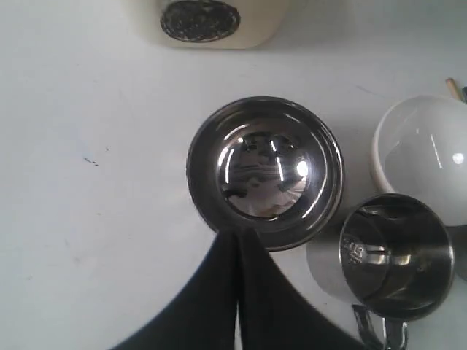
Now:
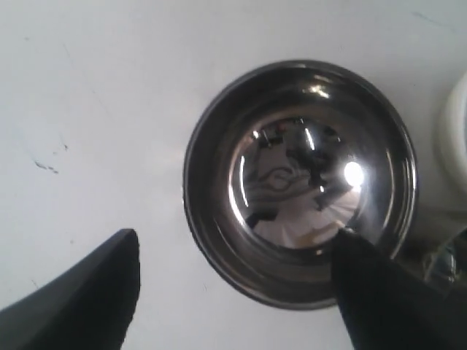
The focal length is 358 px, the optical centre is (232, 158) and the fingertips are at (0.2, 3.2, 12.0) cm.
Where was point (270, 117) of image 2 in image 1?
[249, 128]
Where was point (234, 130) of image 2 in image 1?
[225, 135]
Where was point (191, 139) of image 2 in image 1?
[196, 135]
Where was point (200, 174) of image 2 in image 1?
[199, 158]
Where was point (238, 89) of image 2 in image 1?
[230, 109]
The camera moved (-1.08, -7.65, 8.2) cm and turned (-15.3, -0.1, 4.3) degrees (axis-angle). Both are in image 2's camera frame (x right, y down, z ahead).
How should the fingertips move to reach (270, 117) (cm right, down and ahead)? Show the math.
Same point in image 1: (249, 128)
Lens distortion: small
Corrected for the turn = (249, 128) rotated by (15.3, 0.1, -4.3) degrees = (245, 26)
Disparity in y = 26 - 117 = -91 px
Pixels from centre = 26 - 158 = -132 px
Depth = (focal length · move down - pixels from centre · move ahead) / disparity = (358 · (-7.65) - (-132) · 8.2) / (-91) = (-2738.7 - (-1082.4)) / (-91) = -1656.3 / (-91) = 18.2 cm
Right of the camera = (x - centre x) · depth / focal length = (270 - 232) · 18.2 / 358 = 1.9 cm
Down from the camera = (y - centre y) · depth / focal length = (117 - 158) · 18.2 / 358 = -2.1 cm
From the fingertips = (right, down, depth) - fingertips = (1.9, -2.1, 18.2) - (0.2, 3.2, 12.0) = (1.7, -5.3, 6.2) cm
Between the fingers? no
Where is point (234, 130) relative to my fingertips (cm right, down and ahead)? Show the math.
Same point in image 1: (225, 135)
Lens distortion: small
Corrected for the turn = (225, 135) rotated by (15.3, 0.1, -4.3) degrees = (220, 36)
Disparity in y = 36 - 130 = -94 px
Pixels from centre = 36 - 158 = -122 px
Depth = (focal length · move down - pixels from centre · move ahead) / disparity = (358 · (-7.65) - (-122) · 8.2) / (-94) = (-2738.7 - (-1000.4)) / (-94) = -1738.3 / (-94) = 18.5 cm
Right of the camera = (x - centre x) · depth / focal length = (234 - 232) · 18.5 / 358 = 0.1 cm
Down from the camera = (y - centre y) · depth / focal length = (130 - 158) · 18.5 / 358 = -1.4 cm
From the fingertips = (right, down, depth) - fingertips = (0.1, -1.4, 18.5) - (0.2, 3.2, 12.0) = (-0.1, -4.6, 6.5) cm
Between the fingers? no
